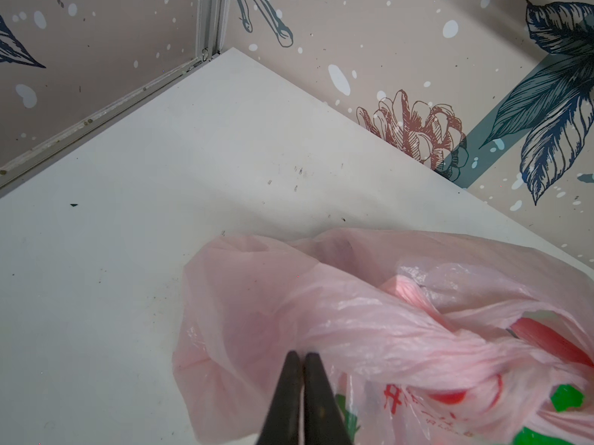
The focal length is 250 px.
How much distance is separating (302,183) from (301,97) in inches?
8.76

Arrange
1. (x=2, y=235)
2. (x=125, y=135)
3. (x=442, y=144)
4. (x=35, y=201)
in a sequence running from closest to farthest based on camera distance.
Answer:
(x=2, y=235)
(x=35, y=201)
(x=125, y=135)
(x=442, y=144)

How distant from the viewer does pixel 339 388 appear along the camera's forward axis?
106mm

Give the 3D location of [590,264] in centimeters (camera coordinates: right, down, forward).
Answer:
(71.4, 9.6, 61.2)

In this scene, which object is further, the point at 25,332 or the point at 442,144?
the point at 442,144

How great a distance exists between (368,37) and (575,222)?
0.593m

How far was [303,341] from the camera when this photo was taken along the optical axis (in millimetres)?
100

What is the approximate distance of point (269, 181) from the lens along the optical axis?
0.370m

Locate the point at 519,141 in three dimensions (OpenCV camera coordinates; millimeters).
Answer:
(440, -149, 493)

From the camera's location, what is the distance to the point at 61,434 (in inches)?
7.14

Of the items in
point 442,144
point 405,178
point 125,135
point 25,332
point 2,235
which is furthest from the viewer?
point 442,144

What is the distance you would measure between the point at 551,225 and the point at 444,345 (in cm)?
71.3

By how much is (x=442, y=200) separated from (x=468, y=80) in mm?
210

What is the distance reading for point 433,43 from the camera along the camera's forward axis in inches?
17.06

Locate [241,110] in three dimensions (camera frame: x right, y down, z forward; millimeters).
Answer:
(-93, -177, 428)

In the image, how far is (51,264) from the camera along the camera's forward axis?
0.228m

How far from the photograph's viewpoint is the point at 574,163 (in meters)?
0.487

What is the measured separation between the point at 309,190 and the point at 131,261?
0.794 feet

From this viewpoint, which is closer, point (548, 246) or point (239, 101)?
point (239, 101)

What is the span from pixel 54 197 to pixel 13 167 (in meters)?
0.109

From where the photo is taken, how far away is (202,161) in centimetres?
34.4

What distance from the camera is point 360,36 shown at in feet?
1.501
